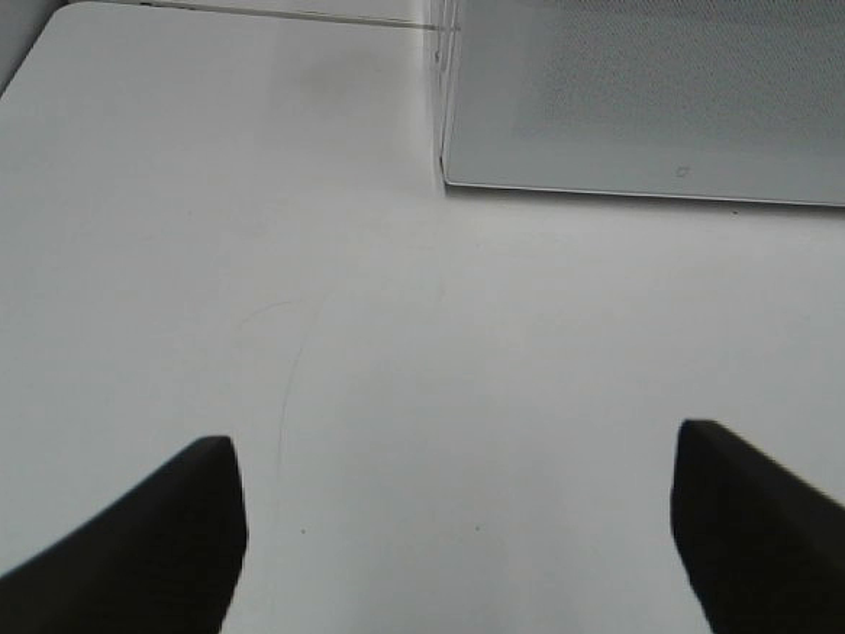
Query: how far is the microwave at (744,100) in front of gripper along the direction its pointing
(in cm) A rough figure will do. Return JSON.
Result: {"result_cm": 37}
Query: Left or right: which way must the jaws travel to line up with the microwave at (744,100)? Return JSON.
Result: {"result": "right"}
